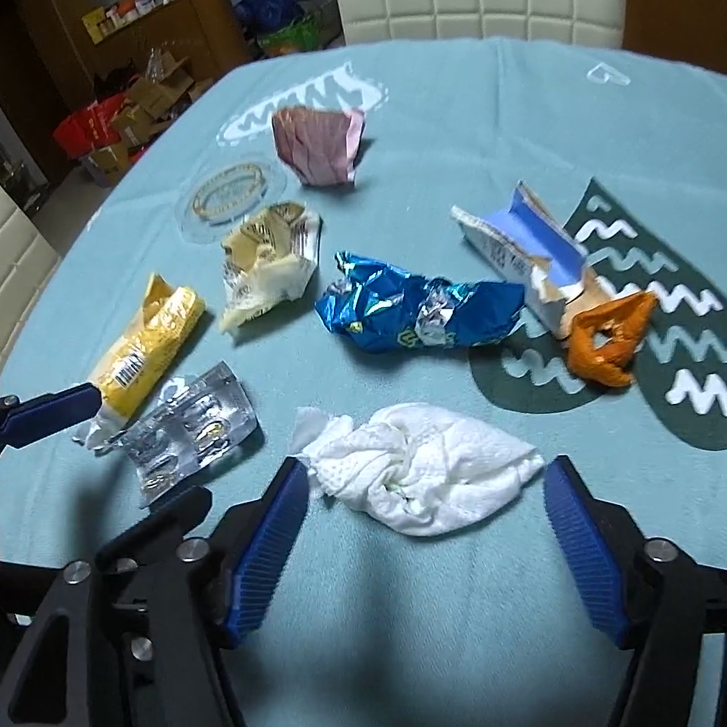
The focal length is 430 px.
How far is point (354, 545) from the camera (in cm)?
15.2
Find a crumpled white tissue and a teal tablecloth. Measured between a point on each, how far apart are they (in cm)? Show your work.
Crumpled white tissue: at (425, 472), depth ≈ 14.1 cm
Teal tablecloth: at (425, 123), depth ≈ 29.2 cm
Offset across the image ≈ 21.8 cm
Depth offset = 29.2 − 14.1 = 15.1 cm
Total distance = √(offset across the image² + depth offset²) = √(21.8² + 15.1²) = 26.5 cm
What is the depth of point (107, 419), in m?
0.178
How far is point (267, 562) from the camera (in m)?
0.083
